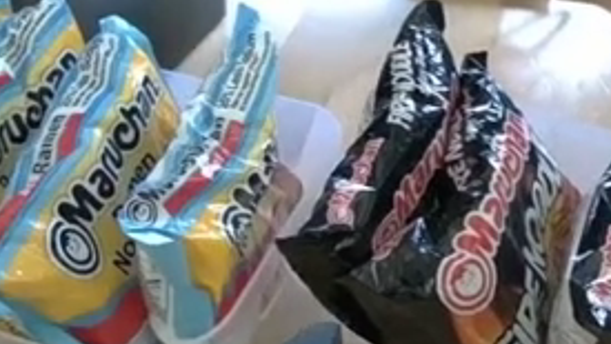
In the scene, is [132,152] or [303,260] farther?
[132,152]

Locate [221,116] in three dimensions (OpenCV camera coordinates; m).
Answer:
(-0.030, -0.020, 0.282)

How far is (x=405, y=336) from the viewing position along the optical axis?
241mm

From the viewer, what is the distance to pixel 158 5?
481mm

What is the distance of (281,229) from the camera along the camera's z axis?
0.27 m

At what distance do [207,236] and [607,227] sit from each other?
0.431ft

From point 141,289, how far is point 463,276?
120 mm

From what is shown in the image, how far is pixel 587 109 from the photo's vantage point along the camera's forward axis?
0.45 metres

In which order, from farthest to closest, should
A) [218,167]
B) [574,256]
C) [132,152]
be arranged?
[132,152] → [218,167] → [574,256]

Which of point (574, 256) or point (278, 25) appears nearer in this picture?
point (574, 256)

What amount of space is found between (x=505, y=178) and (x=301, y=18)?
32.1cm

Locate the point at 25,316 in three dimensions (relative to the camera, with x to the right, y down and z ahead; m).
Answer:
(-0.089, 0.047, 0.246)

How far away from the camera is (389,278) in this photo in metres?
0.23

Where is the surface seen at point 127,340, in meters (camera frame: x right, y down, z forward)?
(-0.063, 0.062, 0.270)

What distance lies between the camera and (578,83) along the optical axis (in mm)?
470

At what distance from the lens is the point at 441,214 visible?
24.8cm

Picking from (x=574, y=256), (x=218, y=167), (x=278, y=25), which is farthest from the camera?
(x=278, y=25)

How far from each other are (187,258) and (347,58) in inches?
11.65

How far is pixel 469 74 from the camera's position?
0.29 m

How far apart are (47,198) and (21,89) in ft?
0.24

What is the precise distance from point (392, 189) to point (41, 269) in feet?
0.38

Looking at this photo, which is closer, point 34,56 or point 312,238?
point 312,238

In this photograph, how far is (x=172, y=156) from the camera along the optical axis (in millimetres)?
256
